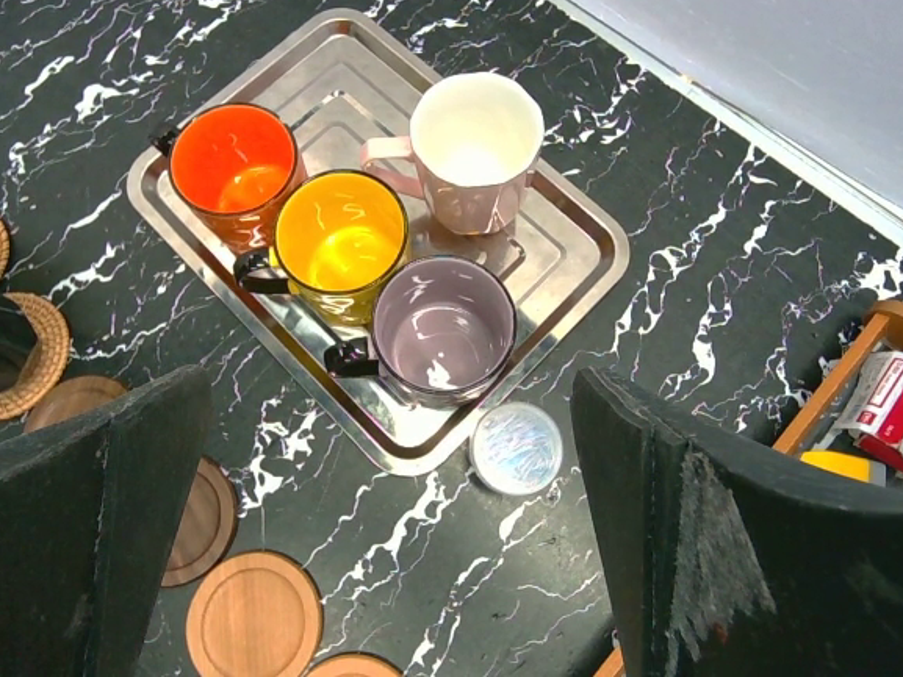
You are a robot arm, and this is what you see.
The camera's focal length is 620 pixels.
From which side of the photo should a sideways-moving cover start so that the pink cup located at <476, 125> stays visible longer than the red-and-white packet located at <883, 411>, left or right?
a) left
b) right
b
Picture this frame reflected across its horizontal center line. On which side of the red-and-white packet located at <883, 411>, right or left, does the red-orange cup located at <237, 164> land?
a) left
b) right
a
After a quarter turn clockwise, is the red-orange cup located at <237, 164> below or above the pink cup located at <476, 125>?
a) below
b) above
b
